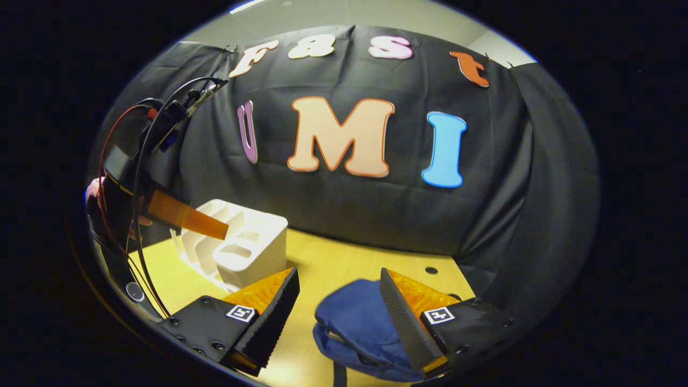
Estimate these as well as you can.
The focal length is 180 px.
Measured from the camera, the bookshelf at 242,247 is 12.5 inches away.
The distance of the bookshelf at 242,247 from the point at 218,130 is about 24.5 inches.
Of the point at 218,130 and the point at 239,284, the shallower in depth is the point at 239,284.
